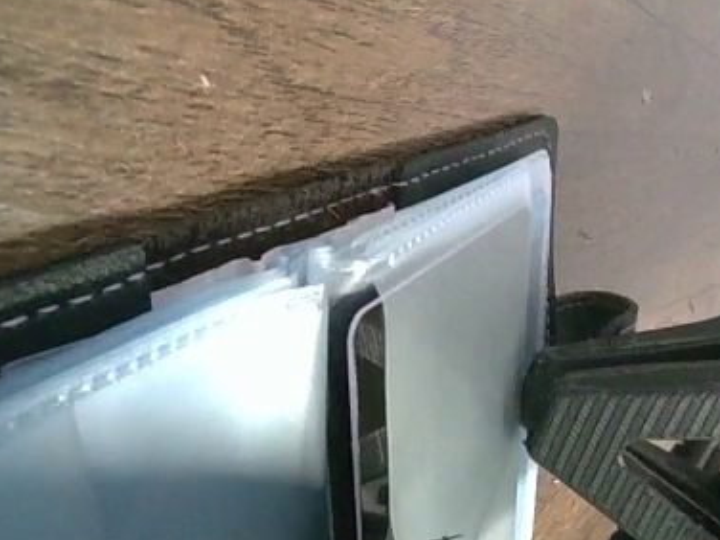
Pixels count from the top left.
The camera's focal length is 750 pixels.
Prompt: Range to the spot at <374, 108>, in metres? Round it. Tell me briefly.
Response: The distance between the lens and the spot at <374, 108> is 0.10 metres.

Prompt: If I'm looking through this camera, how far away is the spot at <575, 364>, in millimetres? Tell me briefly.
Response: From the lens, the spot at <575, 364> is about 131 millimetres away.

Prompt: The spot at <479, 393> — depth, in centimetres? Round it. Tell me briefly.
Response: The range from the camera to the spot at <479, 393> is 12 centimetres.

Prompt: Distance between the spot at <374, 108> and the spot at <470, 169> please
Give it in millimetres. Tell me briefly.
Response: The real-world distance between the spot at <374, 108> and the spot at <470, 169> is approximately 25 millimetres.

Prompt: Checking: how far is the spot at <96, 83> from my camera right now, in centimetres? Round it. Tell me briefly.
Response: The z-distance from the camera to the spot at <96, 83> is 6 centimetres.

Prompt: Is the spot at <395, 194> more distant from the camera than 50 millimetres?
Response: yep

